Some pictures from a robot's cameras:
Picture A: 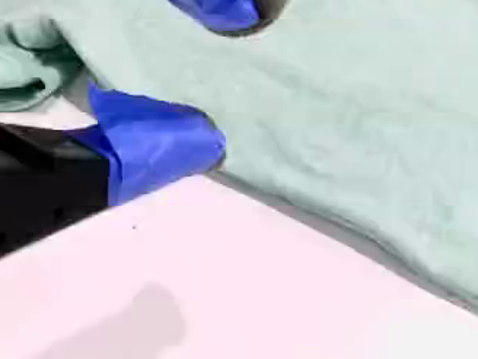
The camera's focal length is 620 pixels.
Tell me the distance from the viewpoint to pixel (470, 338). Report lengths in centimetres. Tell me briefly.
16.4 cm, roughly.
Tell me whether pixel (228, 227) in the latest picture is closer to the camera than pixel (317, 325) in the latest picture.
No.
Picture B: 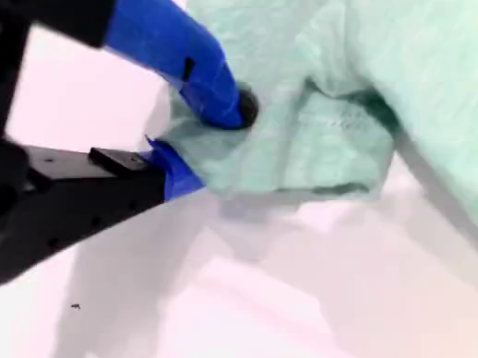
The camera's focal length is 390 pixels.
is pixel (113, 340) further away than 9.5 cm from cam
Yes.
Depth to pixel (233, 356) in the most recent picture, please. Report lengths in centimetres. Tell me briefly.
Its depth is about 12.8 cm.
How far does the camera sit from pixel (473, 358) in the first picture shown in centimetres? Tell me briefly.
Close to 16.0 cm.
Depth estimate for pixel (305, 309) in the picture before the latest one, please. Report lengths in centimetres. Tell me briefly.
Around 17.2 cm.
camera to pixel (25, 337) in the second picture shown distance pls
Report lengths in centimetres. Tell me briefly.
Roughly 20.1 cm.
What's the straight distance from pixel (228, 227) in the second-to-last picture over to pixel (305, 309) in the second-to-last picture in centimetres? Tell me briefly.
Just about 3.9 cm.
